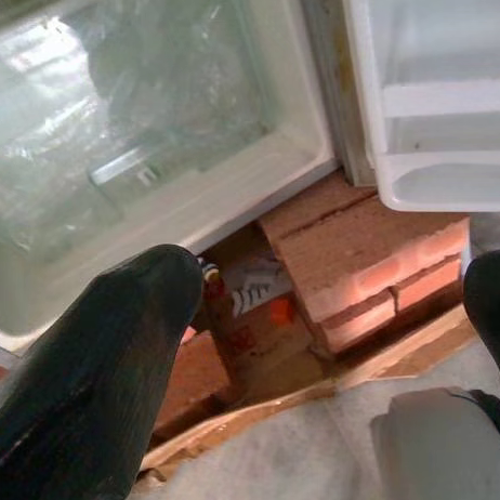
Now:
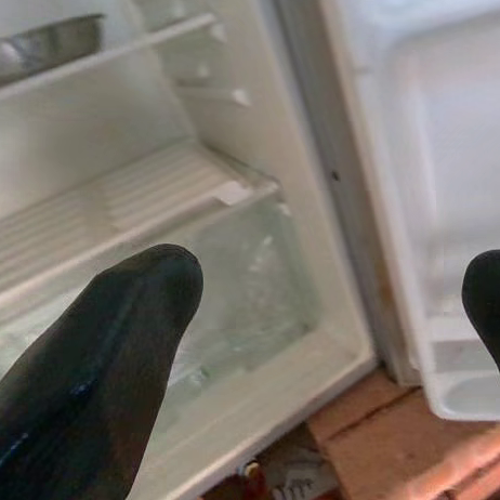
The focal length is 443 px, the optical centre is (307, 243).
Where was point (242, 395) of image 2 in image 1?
[195, 194]
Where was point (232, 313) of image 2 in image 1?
[178, 102]
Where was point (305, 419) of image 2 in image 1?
[258, 217]
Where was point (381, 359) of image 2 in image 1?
[339, 162]
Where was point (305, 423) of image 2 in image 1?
[258, 222]
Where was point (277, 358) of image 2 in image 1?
[232, 160]
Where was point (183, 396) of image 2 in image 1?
[130, 195]
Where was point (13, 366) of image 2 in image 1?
on the gripper
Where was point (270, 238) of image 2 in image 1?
[217, 8]
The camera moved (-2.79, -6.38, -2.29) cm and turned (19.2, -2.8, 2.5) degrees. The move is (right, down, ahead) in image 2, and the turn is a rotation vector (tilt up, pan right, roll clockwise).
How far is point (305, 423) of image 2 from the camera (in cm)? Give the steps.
In image 1: (258, 222)
Lens distortion: small
With the camera's turn undone = (258, 222) rotated by (-19.2, 2.8, -2.5) degrees = (281, 376)
Disparity in y = 376 − 423 = -47 px
Pixels from centre = 376 − 243 = 133 px
Depth = (focal length × move down − pixels from centre × move ahead) / disparity = (443 × (-6.38) − 133 × (-2.29)) / (-47) = (-2826.34 − (-304.57)) / (-47) = -2521.77 / (-47) = 53.7 cm
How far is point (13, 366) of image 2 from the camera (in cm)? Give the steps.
In image 1: it moves with the camera, so can't triangulate
Estimated depth ≈ 6.0 cm
